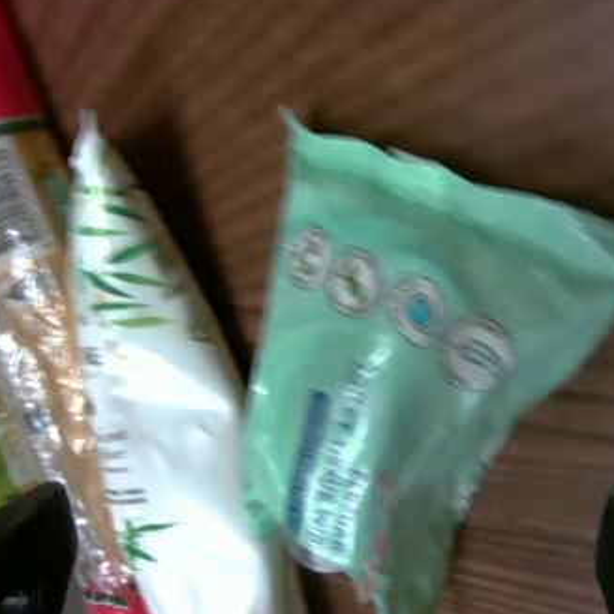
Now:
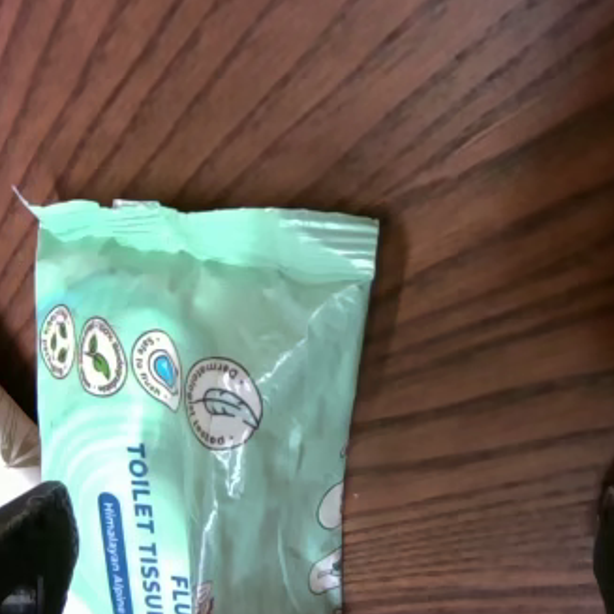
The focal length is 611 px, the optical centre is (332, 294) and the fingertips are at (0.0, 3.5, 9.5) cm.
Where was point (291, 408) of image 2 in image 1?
[524, 373]
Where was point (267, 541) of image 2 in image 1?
[452, 465]
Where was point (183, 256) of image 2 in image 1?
[450, 218]
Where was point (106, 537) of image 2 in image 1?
[304, 426]
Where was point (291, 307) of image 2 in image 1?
[561, 293]
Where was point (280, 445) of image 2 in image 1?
[503, 400]
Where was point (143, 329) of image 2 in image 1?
[409, 272]
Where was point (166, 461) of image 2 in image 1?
[387, 382]
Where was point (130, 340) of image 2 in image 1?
[393, 278]
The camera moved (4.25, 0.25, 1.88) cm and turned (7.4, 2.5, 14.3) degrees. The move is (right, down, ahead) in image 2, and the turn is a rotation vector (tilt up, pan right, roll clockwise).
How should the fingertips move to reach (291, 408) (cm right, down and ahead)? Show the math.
Same point in image 1: (524, 373)
Lens distortion: small
With the camera's turn undone = (524, 373) rotated by (-7.4, -2.5, -14.3) degrees = (522, 405)
Shift in x = 522 - 291 = 231 px
Pixels from centre = 522 - 332 = 190 px
Depth = (focal length × move right - pixels from centre × move ahead) / shift = (611 × 4.25 - 190 × 1.88) / 231 = (2596.75 - 357.2) / 231 = 2239.55 / 231 = 9.7 cm
Right of the camera = (x - centre x) × depth / focal length = (291 - 332) × 9.7 / 611 = -0.7 cm
Down from the camera = (y - centre y) × depth / focal length = (408 - 294) × 9.7 / 611 = 1.8 cm
From the fingertips = (right, down, depth) - fingertips = (-0.7, 1.8, 9.7) - (0.0, 3.5, 9.5) = (-0.7, -1.7, 0.2) cm
Would the fingertips close on that exact spot? maybe
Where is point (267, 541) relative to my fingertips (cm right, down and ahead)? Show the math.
Same point in image 1: (452, 465)
Lens distortion: small
With the camera's turn undone = (452, 465) rotated by (-7.4, -2.5, -14.3) degrees = (479, 517)
Shift in x = 479 - 267 = 212 px
Pixels from centre = 479 - 332 = 147 px
Depth = (focal length × move right - pixels from centre × move ahead) / shift = (611 × 4.25 - 147 × 1.88) / 212 = (2596.75 - 276.36) / 212 = 2320.39 / 212 = 10.9 cm
Right of the camera = (x - centre x) × depth / focal length = (267 - 332) × 10.9 / 611 = -1.2 cm
Down from the camera = (y - centre y) × depth / focal length = (541 - 294) × 10.9 / 611 = 4.4 cm
From the fingertips = (right, down, depth) - fingertips = (-1.2, 4.4, 10.9) - (0.0, 3.5, 9.5) = (-1.2, 0.9, 1.4) cm
Would the fingertips close on that exact spot? maybe
